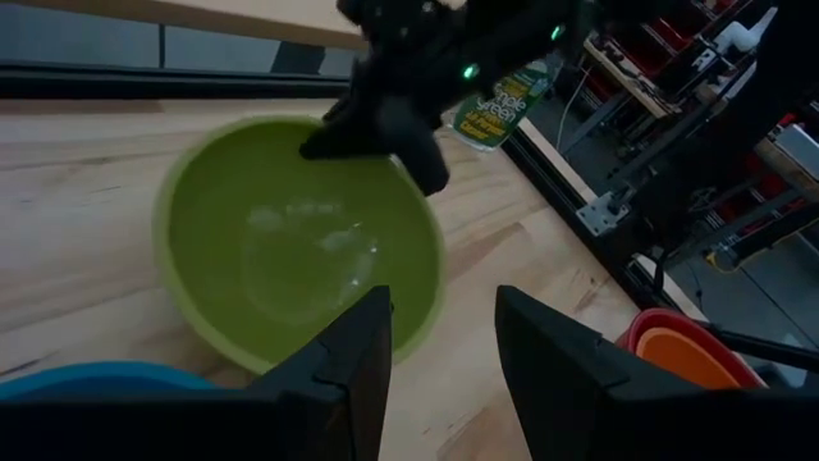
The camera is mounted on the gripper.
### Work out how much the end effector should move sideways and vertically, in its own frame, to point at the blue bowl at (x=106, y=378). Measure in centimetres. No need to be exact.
Left by 16 centimetres, down by 8 centimetres

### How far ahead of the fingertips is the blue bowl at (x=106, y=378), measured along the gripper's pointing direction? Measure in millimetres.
64 millimetres

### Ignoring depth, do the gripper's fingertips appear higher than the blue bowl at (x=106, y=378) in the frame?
Yes

